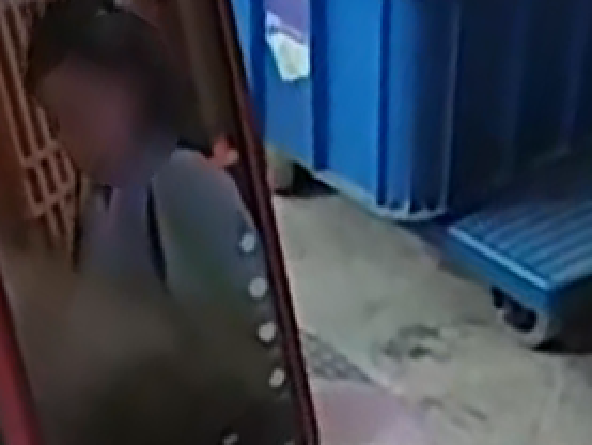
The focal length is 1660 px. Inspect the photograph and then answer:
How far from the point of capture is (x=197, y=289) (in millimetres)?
378

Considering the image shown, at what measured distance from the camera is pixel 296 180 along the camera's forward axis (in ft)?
6.687

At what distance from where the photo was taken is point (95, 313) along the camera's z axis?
0.366 metres

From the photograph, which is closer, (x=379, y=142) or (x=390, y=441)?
(x=390, y=441)

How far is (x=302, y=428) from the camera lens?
1.333 ft

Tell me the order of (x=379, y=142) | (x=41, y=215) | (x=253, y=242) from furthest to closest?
(x=379, y=142) > (x=253, y=242) > (x=41, y=215)

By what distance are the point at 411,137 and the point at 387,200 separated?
104mm

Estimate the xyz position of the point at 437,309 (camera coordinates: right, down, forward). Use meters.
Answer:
(0.171, 0.105, 2.003)

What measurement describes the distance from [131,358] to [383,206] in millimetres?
1476

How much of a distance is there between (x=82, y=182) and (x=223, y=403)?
0.068m

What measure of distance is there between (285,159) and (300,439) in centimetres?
158.6

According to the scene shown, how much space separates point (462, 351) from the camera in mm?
1846

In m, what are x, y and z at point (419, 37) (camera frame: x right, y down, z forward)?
(0.125, -0.187, 1.669)

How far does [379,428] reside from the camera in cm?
43.1

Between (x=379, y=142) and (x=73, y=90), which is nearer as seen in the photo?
(x=73, y=90)

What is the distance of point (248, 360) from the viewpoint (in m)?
0.394

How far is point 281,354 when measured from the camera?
39.9 centimetres

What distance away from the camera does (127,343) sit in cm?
37.3

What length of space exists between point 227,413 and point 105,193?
64 mm

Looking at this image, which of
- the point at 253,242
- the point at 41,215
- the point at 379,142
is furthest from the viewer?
the point at 379,142

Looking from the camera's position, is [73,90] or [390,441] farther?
[390,441]

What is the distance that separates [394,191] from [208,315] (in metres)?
1.404

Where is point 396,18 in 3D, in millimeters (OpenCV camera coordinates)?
(101, -206, 1666)
